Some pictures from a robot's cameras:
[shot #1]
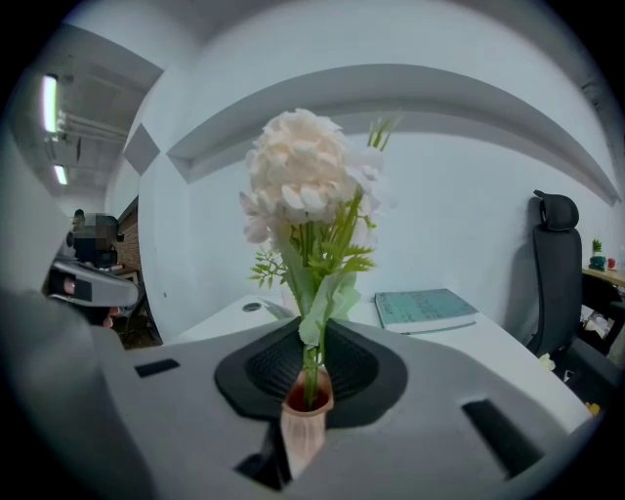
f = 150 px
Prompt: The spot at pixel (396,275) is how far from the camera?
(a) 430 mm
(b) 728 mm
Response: a

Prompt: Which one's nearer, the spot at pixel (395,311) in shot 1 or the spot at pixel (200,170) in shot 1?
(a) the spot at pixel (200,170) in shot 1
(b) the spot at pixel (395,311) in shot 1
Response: b

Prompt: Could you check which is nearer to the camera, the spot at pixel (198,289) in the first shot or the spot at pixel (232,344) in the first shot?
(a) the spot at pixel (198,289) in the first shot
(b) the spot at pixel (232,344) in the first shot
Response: b

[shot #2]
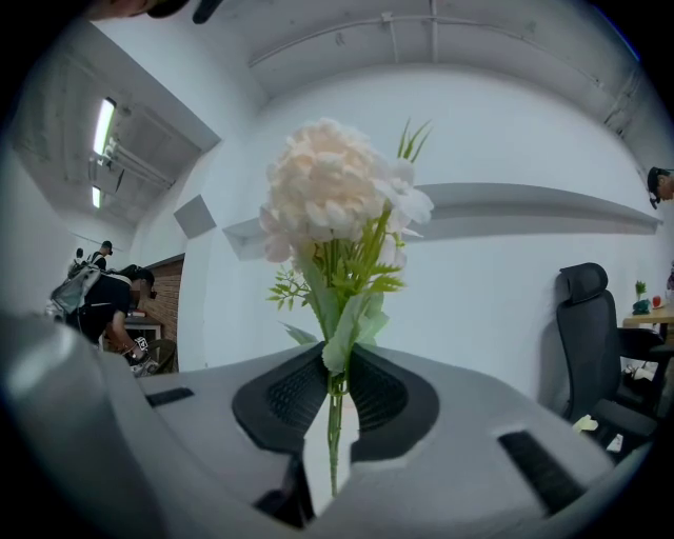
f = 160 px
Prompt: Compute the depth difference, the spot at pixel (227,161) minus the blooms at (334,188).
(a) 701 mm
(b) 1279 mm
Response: a

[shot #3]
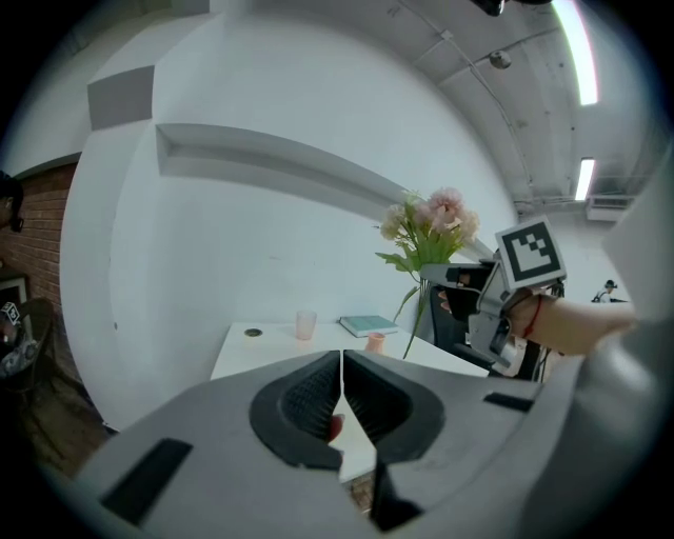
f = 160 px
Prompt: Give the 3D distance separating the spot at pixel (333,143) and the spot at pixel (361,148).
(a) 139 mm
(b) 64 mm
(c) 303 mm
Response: a

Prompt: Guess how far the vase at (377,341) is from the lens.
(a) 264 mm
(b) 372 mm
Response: b

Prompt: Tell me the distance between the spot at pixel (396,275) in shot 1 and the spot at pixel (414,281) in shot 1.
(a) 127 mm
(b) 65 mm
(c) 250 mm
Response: b

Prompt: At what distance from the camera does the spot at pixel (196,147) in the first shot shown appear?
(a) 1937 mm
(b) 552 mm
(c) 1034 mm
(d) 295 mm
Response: b

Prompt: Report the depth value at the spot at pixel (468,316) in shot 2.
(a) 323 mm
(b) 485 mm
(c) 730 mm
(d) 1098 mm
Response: b

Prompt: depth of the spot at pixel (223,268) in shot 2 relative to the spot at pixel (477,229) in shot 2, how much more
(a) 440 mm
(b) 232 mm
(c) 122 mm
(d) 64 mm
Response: b

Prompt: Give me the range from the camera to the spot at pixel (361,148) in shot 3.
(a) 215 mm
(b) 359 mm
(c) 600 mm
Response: c

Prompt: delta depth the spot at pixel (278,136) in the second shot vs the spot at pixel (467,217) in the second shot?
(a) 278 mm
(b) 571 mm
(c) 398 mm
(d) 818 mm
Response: a

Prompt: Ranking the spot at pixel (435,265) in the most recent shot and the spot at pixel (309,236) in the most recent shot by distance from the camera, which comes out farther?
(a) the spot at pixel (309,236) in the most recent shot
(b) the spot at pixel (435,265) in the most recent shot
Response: a

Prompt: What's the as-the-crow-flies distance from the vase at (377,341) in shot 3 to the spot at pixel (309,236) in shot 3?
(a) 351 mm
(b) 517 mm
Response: b

